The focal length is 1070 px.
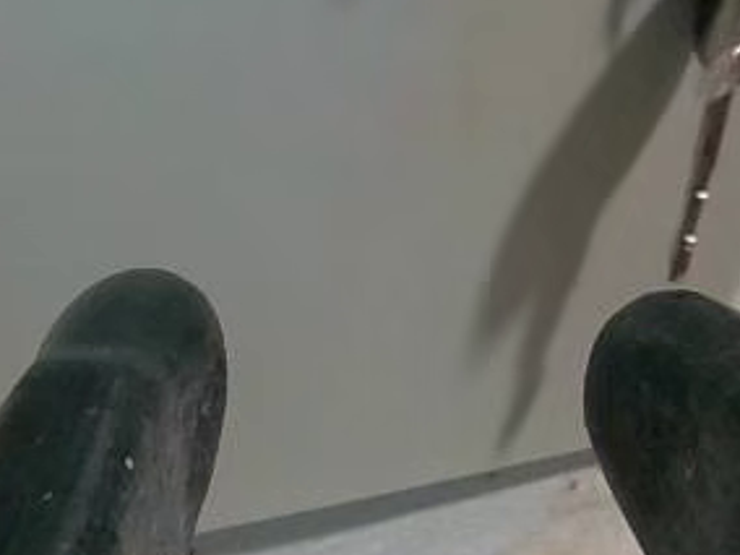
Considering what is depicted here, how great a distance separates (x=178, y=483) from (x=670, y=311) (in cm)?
4.7

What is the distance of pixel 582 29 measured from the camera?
0.204m

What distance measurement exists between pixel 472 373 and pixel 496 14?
0.267 ft

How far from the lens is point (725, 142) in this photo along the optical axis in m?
0.247

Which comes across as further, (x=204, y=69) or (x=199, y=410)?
(x=204, y=69)

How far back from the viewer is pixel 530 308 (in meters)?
0.235

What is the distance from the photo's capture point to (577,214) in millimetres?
228

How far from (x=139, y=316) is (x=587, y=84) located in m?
0.143

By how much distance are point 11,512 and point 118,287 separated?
0.035m

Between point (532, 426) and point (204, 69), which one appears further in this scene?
point (532, 426)

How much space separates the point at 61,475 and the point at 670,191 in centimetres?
20.1

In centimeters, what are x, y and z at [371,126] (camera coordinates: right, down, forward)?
(0.0, -2.7, 18.6)

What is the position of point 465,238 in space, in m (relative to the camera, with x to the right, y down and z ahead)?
(0.019, -0.008, 0.212)

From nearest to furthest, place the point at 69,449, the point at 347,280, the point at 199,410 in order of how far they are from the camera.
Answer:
1. the point at 69,449
2. the point at 199,410
3. the point at 347,280

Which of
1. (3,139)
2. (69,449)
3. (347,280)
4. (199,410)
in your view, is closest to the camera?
(69,449)

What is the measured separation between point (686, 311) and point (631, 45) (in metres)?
0.129

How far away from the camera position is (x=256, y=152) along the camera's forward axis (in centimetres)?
17.5

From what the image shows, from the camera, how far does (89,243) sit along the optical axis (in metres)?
0.165

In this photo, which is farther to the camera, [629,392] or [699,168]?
[699,168]

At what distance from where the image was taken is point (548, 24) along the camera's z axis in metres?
0.199

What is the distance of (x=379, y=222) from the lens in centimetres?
19.7

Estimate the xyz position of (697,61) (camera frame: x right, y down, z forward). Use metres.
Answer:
(0.070, -0.046, 0.228)

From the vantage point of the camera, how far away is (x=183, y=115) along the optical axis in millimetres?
164
